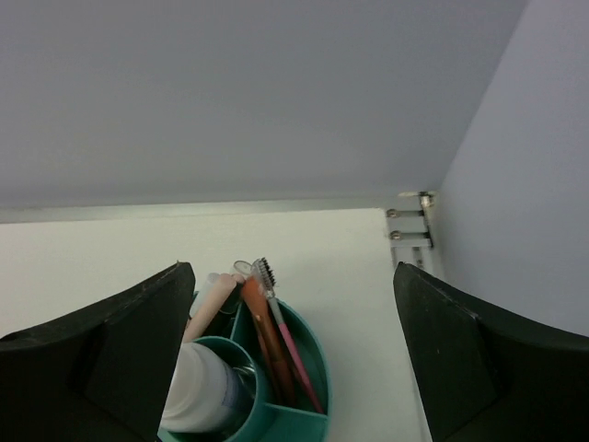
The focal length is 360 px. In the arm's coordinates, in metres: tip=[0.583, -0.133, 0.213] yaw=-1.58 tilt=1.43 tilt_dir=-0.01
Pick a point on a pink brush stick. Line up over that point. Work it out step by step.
Pink brush stick: pixel (294, 354)
Where the gripper would land: (301, 352)
Error right in the image ≈ -0.005 m
Error up in the image ≈ -0.003 m
Image right, in the arm's axes = (cos(yaw), sin(yaw)) = (cos(-1.58), sin(-1.58)) = (-0.009, -1.000)
Image up, in the arm's axes = (-sin(yaw), cos(yaw)) = (1.000, -0.009)
Move = error right × image right + error up × image up = -0.005 × (-0.009, -1.000) + (-0.003) × (1.000, -0.009) = (-0.003, 0.005) m
New position = tip + move = (0.583, -0.133) + (-0.003, 0.005) = (0.580, -0.128) m
Distance to move = √((-0.003)² + 0.005²) = 0.006 m
Lined up to begin with (within 0.02 m)? 0.006 < 0.02, so yes
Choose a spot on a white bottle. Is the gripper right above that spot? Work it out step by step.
White bottle: pixel (207, 391)
Where the gripper would land: (301, 352)
Error right in the image ≈ -0.044 m
Error up in the image ≈ -0.038 m
Image right, in the arm's axes = (cos(yaw), sin(yaw)) = (cos(-1.58), sin(-1.58)) = (-0.009, -1.000)
Image up, in the arm's axes = (-sin(yaw), cos(yaw)) = (1.000, -0.009)
Move = error right × image right + error up × image up = -0.044 × (-0.009, -1.000) + (-0.038) × (1.000, -0.009) = (-0.038, 0.044) m
New position = tip + move = (0.583, -0.133) + (-0.038, 0.044) = (0.545, -0.089) m
Distance to move = √((-0.038)² + 0.044²) = 0.058 m
Lined up (within 0.02 m)? 0.058 ≥ 0.02, so no
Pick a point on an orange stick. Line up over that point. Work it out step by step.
Orange stick: pixel (272, 342)
Where the gripper would land: (301, 352)
Error right in the image ≈ -0.020 m
Error up in the image ≈ 0.005 m
Image right, in the arm's axes = (cos(yaw), sin(yaw)) = (cos(-1.58), sin(-1.58)) = (-0.009, -1.000)
Image up, in the arm's axes = (-sin(yaw), cos(yaw)) = (1.000, -0.009)
Move = error right × image right + error up × image up = -0.020 × (-0.009, -1.000) + 0.005 × (1.000, -0.009) = (0.005, 0.020) m
New position = tip + move = (0.583, -0.133) + (0.005, 0.020) = (0.588, -0.113) m
Distance to move = √(0.005² + 0.020²) = 0.021 m
Lined up to begin with (within 0.02 m)? 0.021 ≥ 0.02, so no
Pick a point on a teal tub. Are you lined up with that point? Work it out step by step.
Teal tub: pixel (317, 419)
Where the gripper would land: (301, 352)
Error right in the image ≈ 0.010 m
Error up in the image ≈ -0.046 m
Image right, in the arm's axes = (cos(yaw), sin(yaw)) = (cos(-1.58), sin(-1.58)) = (-0.009, -1.000)
Image up, in the arm's axes = (-sin(yaw), cos(yaw)) = (1.000, -0.009)
Move = error right × image right + error up × image up = 0.010 × (-0.009, -1.000) + (-0.046) × (1.000, -0.009) = (-0.046, -0.010) m
New position = tip + move = (0.583, -0.133) + (-0.046, -0.010) = (0.537, -0.143) m
Distance to move = √((-0.046)² + (-0.010)²) = 0.047 m
Lined up (within 0.02 m)? 0.047 ≥ 0.02, so no
